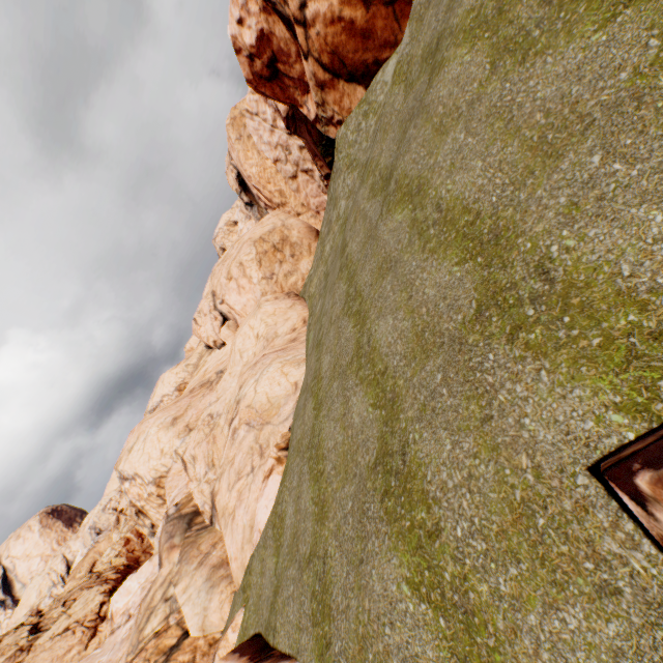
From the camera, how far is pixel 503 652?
3025 mm

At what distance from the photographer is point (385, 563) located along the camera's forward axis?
14.4ft

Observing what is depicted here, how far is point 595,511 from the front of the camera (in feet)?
8.75

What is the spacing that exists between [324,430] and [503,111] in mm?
7424

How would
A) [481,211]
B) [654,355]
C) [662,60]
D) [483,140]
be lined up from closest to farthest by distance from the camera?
[654,355]
[662,60]
[481,211]
[483,140]

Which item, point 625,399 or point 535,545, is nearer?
point 625,399

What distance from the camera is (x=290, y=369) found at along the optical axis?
1686 cm

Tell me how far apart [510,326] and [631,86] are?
2.69 metres

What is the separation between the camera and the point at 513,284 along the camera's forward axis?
403 centimetres

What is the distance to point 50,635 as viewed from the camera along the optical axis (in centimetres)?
3212

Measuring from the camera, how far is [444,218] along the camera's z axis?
19.6ft

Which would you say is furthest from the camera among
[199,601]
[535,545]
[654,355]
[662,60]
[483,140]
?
[199,601]

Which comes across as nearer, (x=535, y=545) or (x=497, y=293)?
(x=535, y=545)

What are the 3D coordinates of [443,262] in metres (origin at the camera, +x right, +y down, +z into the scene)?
(1.91, -1.17, 5.62)

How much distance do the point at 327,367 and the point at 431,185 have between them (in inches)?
231

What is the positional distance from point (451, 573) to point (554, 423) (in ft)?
6.42

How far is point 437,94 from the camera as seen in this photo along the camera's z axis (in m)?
7.27

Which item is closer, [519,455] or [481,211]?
[519,455]

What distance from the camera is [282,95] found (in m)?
28.3

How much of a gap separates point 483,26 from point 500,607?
892 cm

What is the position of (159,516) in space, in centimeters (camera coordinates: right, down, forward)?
(-1573, 1687, 3023)

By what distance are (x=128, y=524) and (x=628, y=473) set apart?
274 feet

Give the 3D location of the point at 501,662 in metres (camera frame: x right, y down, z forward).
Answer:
(1.56, 3.02, 3.03)
